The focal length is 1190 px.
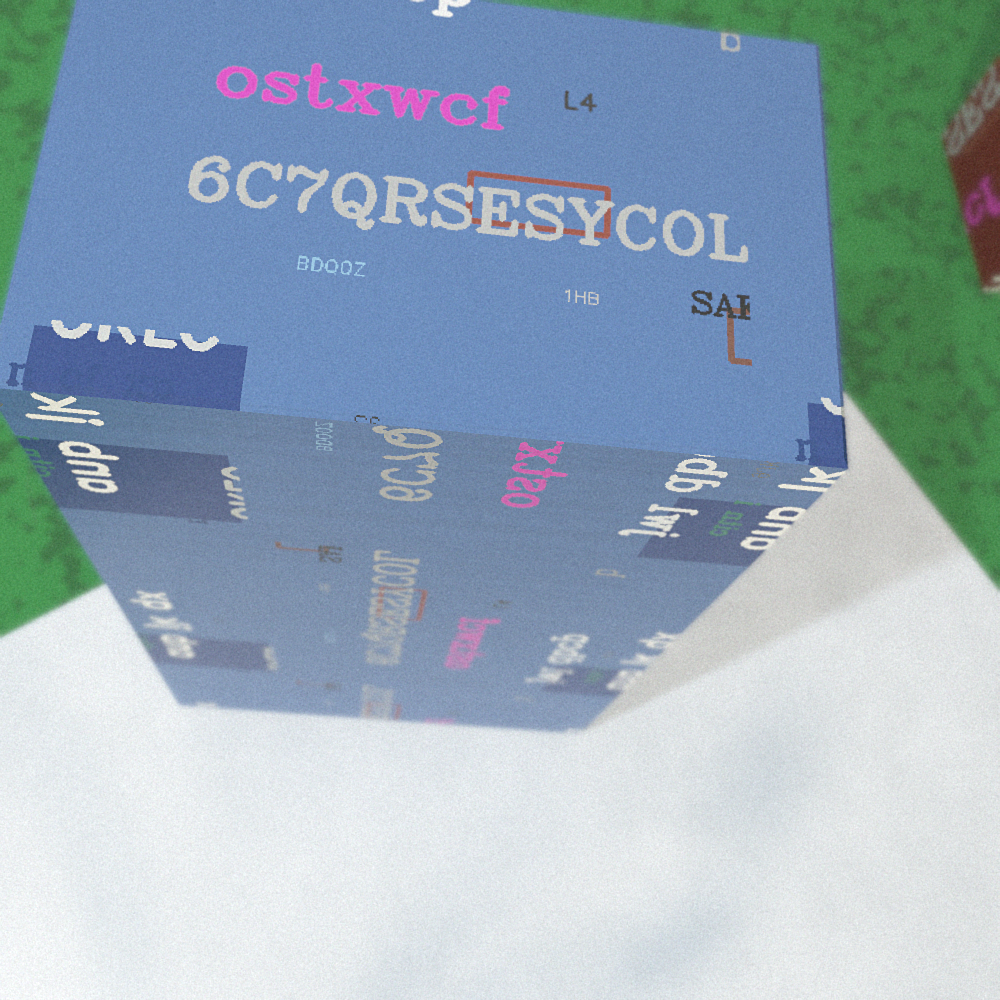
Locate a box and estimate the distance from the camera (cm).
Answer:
(423, 343), 13.1 cm

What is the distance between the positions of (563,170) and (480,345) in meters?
0.03

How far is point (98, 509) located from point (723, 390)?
0.269 feet

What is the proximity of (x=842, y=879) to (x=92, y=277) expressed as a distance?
0.735ft

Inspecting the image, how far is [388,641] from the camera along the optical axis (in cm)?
21.1

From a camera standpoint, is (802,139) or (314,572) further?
(314,572)

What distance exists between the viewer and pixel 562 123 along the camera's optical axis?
145 millimetres

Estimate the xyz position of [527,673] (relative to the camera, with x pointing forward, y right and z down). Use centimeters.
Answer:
(22.8, 0.5, 3.3)

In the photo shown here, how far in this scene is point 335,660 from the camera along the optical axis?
226 mm

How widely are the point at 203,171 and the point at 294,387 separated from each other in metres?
0.03

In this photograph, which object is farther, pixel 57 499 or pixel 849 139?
pixel 849 139

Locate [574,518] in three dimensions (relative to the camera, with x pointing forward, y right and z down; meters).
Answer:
(0.151, 0.009, 0.002)

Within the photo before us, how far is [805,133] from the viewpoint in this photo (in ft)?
0.49

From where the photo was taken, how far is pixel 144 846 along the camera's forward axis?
0.26 meters

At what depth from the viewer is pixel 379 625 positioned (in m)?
0.20

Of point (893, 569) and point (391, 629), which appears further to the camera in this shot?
point (893, 569)

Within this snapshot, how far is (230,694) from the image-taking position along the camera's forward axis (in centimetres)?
25.8

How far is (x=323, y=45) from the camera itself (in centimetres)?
14.5
